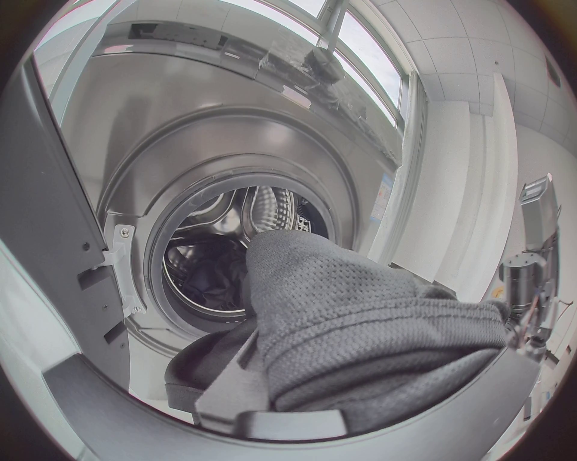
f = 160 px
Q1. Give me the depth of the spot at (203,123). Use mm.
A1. 128

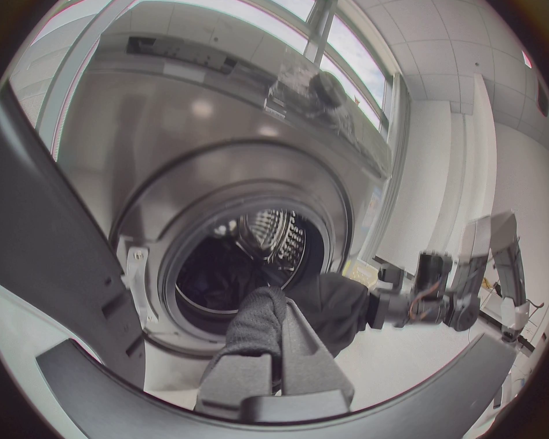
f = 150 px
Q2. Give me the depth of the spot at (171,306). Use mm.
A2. 168

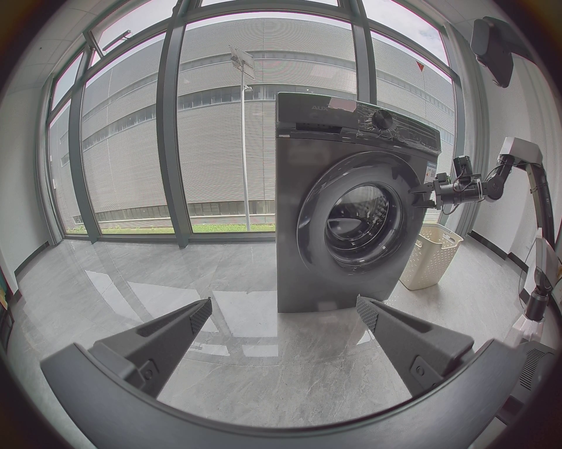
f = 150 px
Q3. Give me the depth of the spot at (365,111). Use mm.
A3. 321

